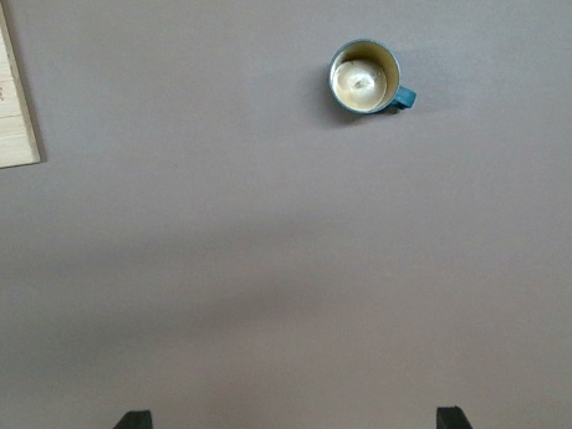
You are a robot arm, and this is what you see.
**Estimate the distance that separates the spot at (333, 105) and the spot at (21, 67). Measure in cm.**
Approximately 41.6 cm.

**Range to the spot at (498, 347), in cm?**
67.7 cm from the camera.

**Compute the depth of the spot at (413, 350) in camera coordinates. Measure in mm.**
Somewhere near 689 mm.

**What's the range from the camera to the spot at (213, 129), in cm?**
I'd estimate 66.6 cm.

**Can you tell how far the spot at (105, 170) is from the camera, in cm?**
Around 68.9 cm.

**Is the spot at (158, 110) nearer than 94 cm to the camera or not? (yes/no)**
yes

